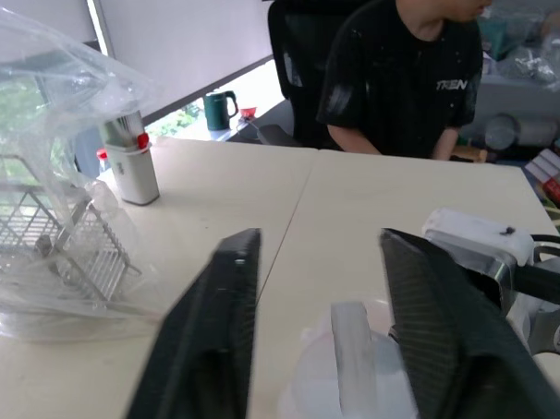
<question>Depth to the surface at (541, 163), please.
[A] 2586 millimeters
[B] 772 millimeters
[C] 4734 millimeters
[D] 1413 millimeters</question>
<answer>D</answer>
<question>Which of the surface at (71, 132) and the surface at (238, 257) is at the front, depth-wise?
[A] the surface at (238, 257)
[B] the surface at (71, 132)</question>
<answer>A</answer>
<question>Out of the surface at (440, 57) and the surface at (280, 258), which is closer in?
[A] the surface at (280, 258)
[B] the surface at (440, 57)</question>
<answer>A</answer>
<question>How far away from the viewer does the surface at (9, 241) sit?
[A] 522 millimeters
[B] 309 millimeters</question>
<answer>B</answer>
